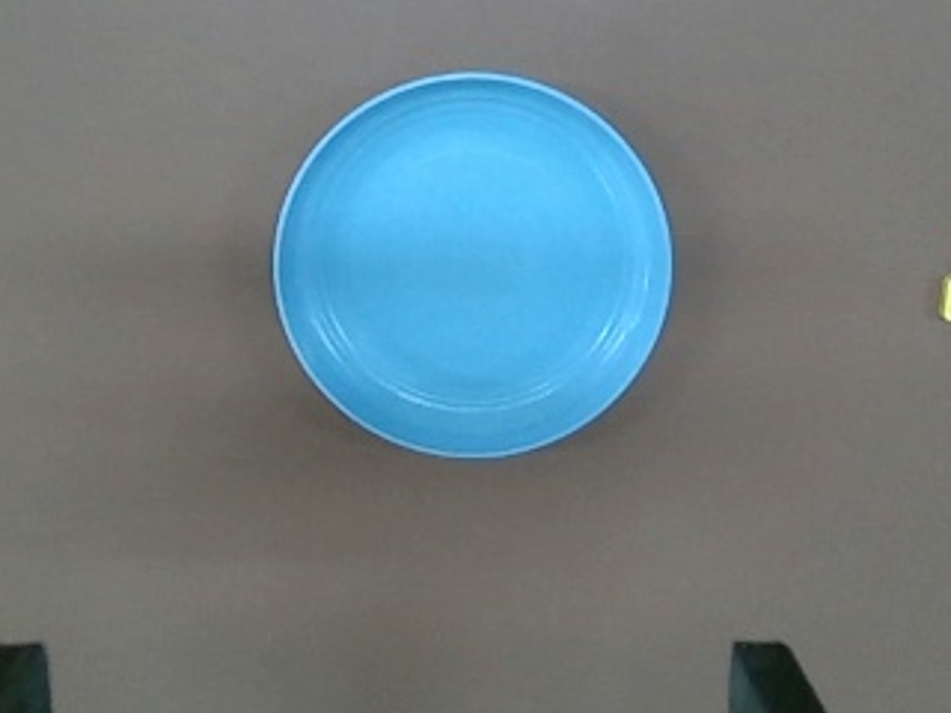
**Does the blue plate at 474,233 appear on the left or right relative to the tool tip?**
Right, no doubt.

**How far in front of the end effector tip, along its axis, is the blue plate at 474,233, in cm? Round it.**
Still 43 centimetres.

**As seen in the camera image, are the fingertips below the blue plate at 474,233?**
Yes.

